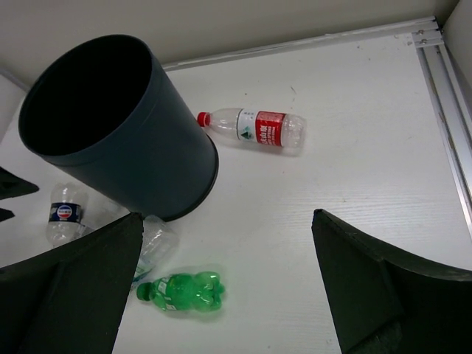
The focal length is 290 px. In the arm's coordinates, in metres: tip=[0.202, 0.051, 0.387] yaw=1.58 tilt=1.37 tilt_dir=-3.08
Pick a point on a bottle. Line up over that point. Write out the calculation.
Bottle: at (268, 128)
Spot straight below the gripper: (293, 296)
Gap right in the image: about -0.013 m
Gap up in the image: about 0.284 m
Image right, in the arm's axes = (cos(yaw), sin(yaw)) = (cos(1.58), sin(1.58)) = (-0.009, 1.000)
Image up, in the arm's axes = (-sin(yaw), cos(yaw)) = (-1.000, -0.009)
Move = gap right * image right + gap up * image up = -0.013 * (-0.009, 1.000) + 0.284 * (-1.000, -0.009) = (-0.284, -0.016) m
Target = tip + move = (0.202, 0.051) + (-0.284, -0.016) = (-0.082, 0.035) m
Distance to move = sqrt((-0.284)^2 + (-0.016)^2) = 0.284 m
Lined up before moving (within 0.02 m)? 0.284 >= 0.02, so no
